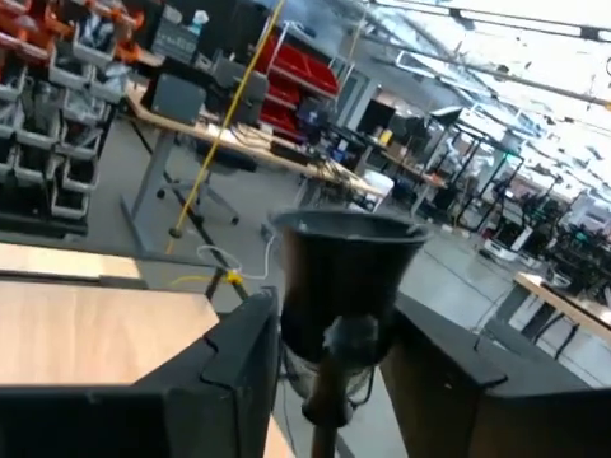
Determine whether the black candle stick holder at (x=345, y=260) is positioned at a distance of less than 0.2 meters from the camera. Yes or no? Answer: yes
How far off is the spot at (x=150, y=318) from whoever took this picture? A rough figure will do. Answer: I'd say 0.3 meters.
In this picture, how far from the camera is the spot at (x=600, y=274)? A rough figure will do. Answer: Roughly 2.4 meters from the viewpoint.
